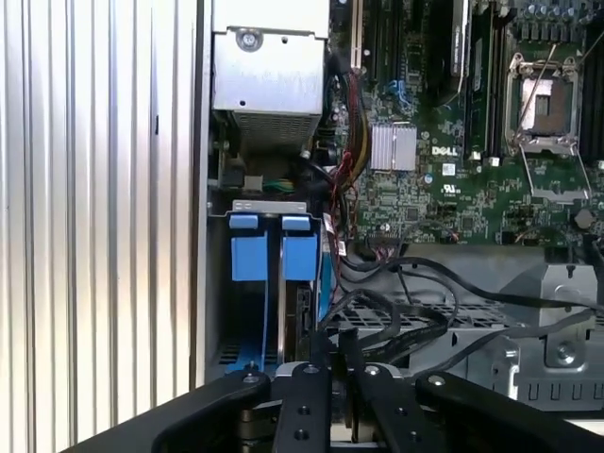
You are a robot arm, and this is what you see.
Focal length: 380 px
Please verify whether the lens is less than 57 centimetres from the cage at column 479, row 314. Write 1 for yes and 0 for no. 1
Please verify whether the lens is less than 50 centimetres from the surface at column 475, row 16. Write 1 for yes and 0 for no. 1
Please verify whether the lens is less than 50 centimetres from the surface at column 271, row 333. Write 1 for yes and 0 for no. 1
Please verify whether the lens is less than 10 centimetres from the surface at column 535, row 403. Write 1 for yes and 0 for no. 0
